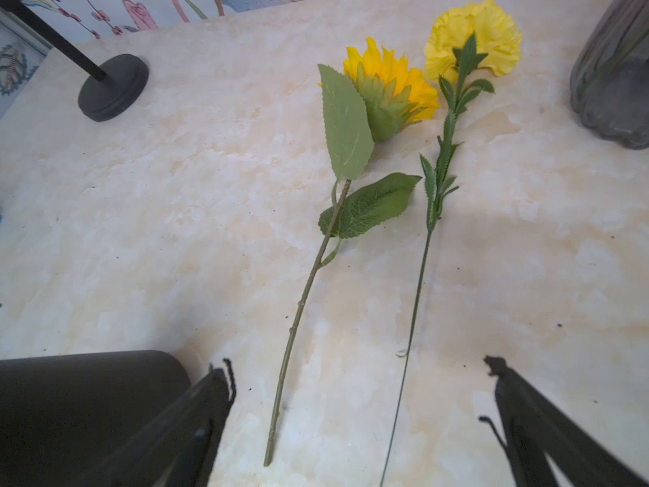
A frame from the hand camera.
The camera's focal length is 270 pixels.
The approach-axis offset between the TCP and the loose sunflower seen at (385, 92) is 17 centimeters.
Relative to where the gripper currently aims, the loose pompom seen at (473, 38) lies 9 centimeters right and 12 centimeters up.
To point right at the loose sunflower seen at (385, 92), I need to shift 2 centimeters right and 8 centimeters up.
The forward distance from the fingertips along the gripper's pointing direction to the loose pompom seen at (473, 38) is 20 centimeters.
